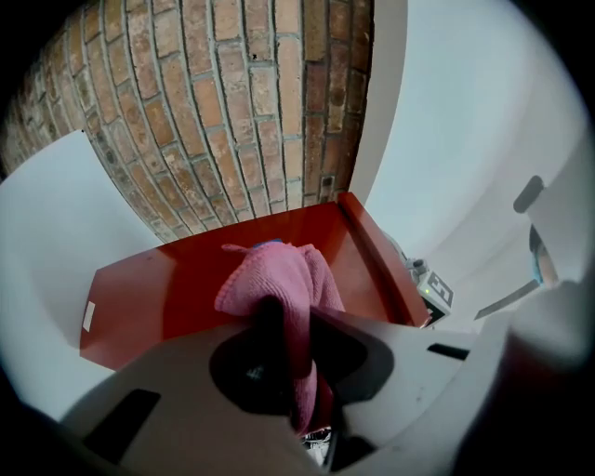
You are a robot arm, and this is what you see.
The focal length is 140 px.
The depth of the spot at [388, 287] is 11.7 centimetres.
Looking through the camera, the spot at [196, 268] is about 14.3 centimetres away.
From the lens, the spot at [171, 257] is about 15.4 centimetres away.
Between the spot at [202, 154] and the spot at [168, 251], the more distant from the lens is the spot at [202, 154].
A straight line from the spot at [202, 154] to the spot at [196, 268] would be 29.3 centimetres long.
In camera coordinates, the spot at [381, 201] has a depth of 37.0 centimetres.
